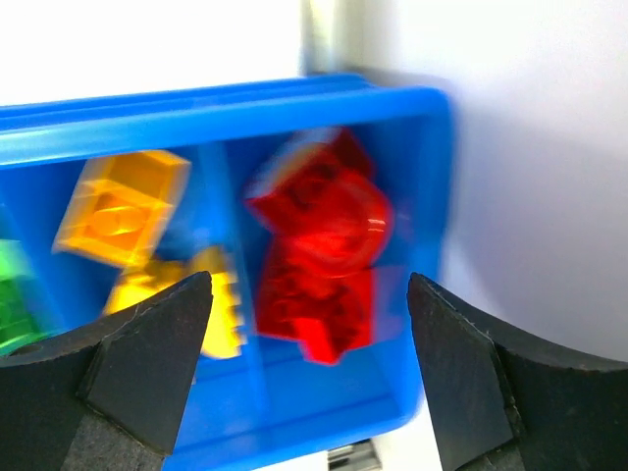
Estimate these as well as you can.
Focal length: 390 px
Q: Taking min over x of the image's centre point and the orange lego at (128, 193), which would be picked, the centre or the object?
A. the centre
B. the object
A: B.
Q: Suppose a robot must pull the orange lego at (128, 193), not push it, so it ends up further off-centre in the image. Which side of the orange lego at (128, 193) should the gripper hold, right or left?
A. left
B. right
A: A.
